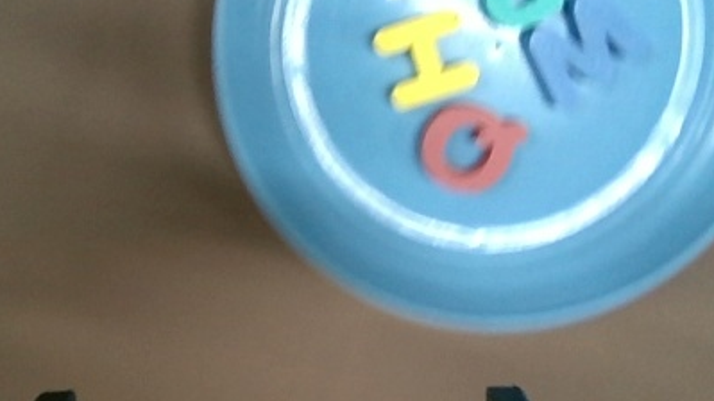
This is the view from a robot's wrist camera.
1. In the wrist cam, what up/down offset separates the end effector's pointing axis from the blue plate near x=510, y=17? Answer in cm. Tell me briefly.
Shift 9.5 cm up to line up.
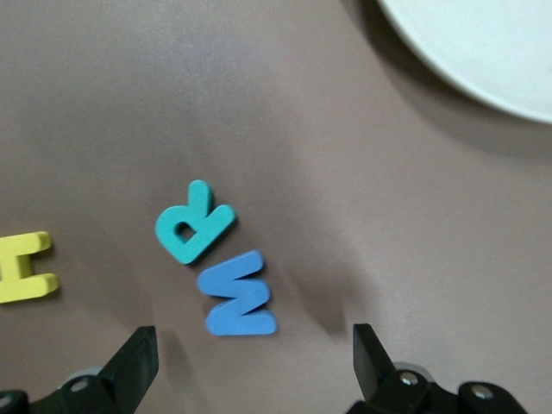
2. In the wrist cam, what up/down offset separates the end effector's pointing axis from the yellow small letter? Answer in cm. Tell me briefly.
Shift 2.6 cm up to line up.
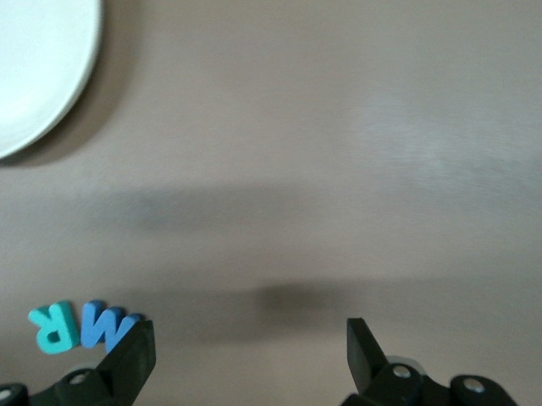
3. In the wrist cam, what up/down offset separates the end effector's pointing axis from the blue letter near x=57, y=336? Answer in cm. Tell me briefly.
Shift 4.5 cm down to line up.
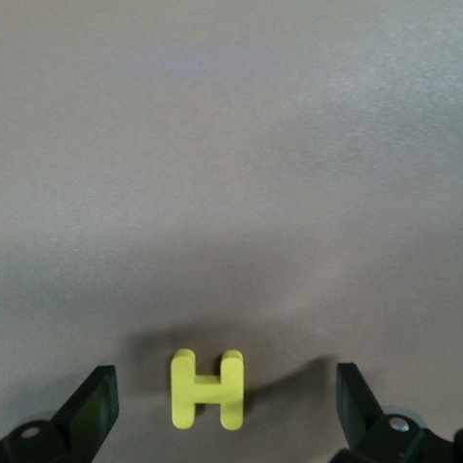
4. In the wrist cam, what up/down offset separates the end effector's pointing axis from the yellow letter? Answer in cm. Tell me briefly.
Shift 0.2 cm down to line up.
